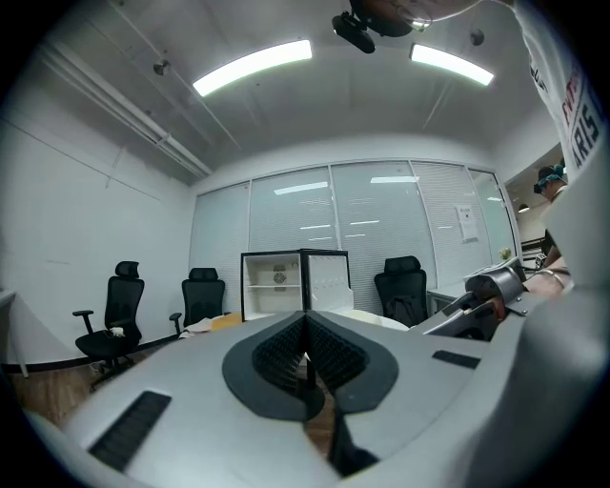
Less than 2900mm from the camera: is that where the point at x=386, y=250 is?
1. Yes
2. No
1.
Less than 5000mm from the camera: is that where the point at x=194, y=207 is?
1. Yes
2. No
1.
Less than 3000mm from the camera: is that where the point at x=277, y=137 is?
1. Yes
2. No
1.
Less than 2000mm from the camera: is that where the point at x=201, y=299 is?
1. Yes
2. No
1.
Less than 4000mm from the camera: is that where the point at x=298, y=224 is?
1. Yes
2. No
1.
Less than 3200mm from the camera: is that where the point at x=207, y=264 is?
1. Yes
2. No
1.
